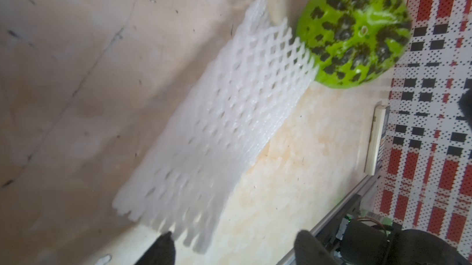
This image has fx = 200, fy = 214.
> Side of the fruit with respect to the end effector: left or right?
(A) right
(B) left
A
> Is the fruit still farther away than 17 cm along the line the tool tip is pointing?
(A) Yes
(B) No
B
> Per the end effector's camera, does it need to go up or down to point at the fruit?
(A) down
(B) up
B
